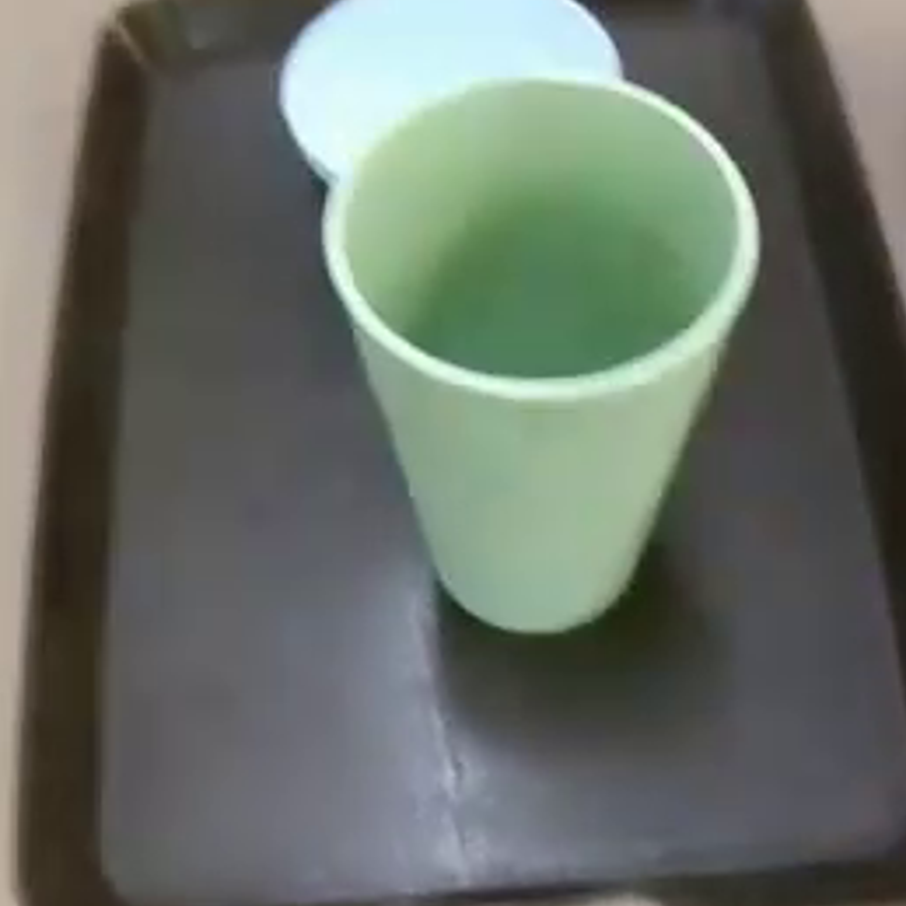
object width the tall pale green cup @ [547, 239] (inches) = 3.3
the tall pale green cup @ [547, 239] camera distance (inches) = 12.0
